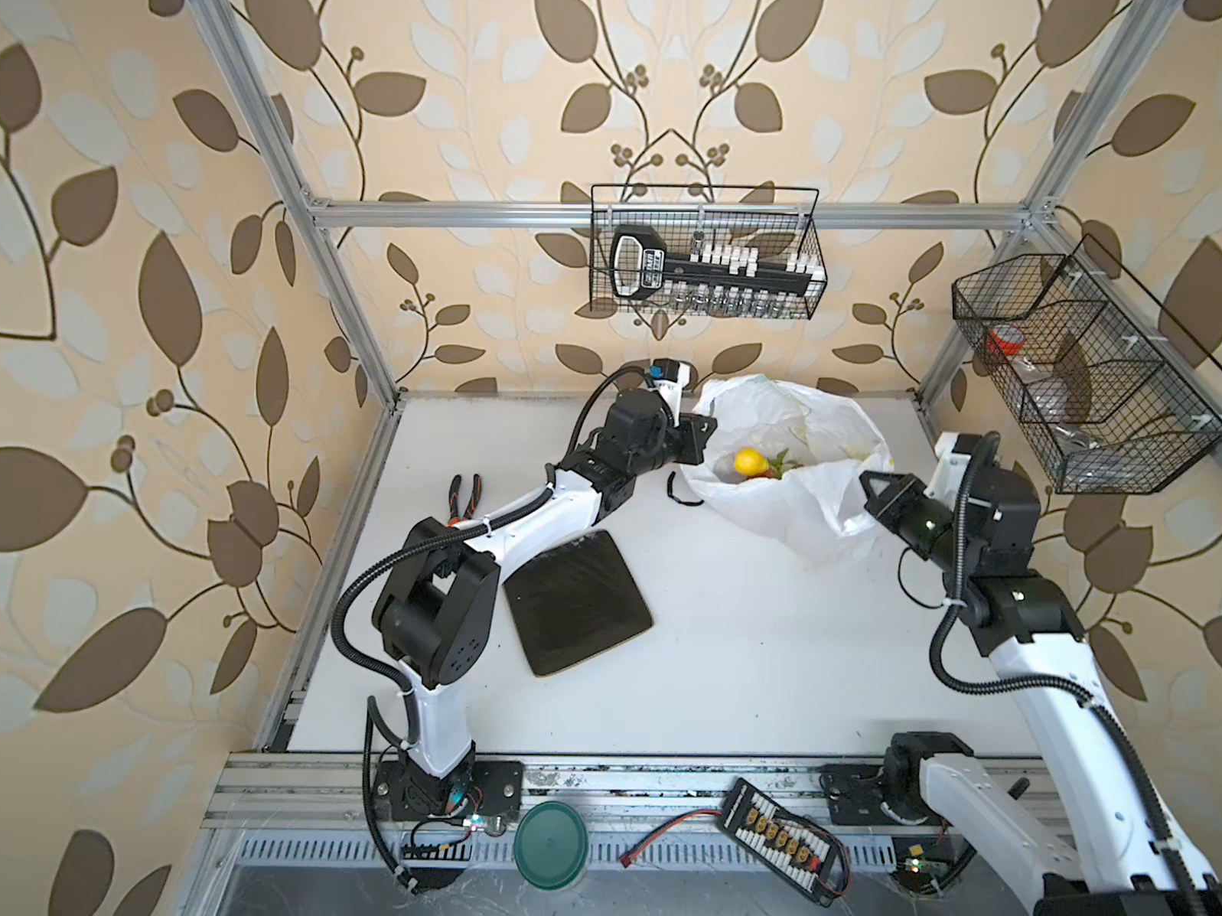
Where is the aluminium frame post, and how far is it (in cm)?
(239, 59), 76.8 cm
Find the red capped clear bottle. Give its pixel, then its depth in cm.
(1006, 339), 89.4 cm
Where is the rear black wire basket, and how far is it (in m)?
(766, 265), 0.837 m
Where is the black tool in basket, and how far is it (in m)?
(641, 268), 0.867 m
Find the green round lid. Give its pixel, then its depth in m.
(551, 838), 0.631 m
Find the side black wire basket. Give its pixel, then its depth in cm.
(1110, 399), 74.8 cm
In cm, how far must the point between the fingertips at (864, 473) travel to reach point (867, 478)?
1.7
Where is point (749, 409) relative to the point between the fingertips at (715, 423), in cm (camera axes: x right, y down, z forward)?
6.4, -2.5, 5.7
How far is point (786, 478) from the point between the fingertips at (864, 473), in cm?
12.4
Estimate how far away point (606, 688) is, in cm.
86.2
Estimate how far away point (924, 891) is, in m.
0.689
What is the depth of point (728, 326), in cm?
113.6
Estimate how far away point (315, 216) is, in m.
0.939
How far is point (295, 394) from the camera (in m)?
0.937
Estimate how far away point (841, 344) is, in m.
1.173
